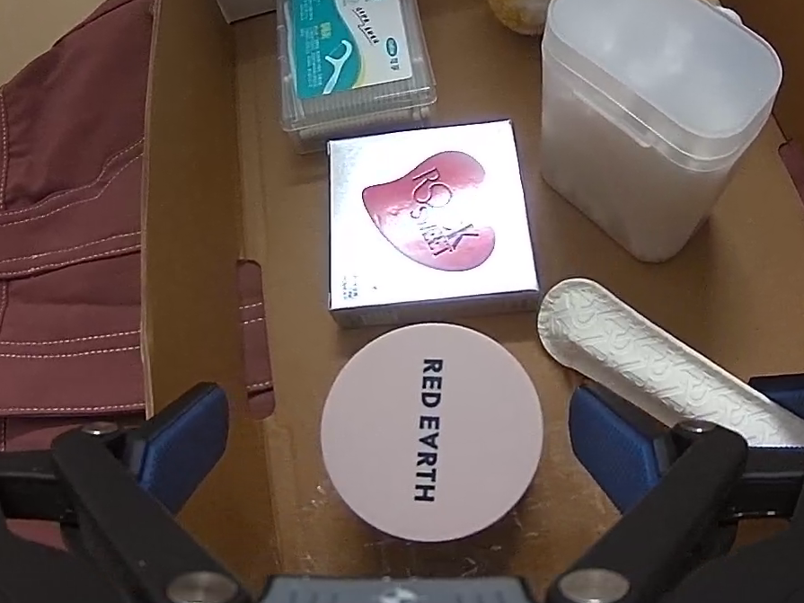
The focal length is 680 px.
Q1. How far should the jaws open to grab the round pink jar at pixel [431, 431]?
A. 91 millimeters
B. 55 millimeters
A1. B. 55 millimeters

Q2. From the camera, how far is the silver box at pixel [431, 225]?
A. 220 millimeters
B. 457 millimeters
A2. A. 220 millimeters

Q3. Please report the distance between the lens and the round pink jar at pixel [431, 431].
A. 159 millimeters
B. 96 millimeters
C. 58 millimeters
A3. A. 159 millimeters

